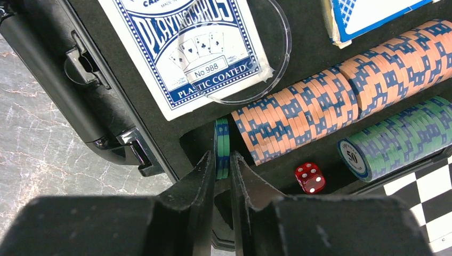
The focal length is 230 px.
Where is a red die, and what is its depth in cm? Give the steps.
Position in the image: (308, 173)
Opposite edges: (299, 184), (321, 172)
Apparent span = √((321 - 299)² + (184 - 172)²) = 25 px
Real span ≈ 1.9 cm
Depth = focal length · real span / apparent span = 230 · 1.9 / 25 = 17.5 cm
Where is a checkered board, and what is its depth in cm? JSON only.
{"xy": [422, 189], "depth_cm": 25.7}
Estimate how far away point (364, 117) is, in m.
0.152
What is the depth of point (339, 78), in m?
0.132
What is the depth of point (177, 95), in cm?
12.8
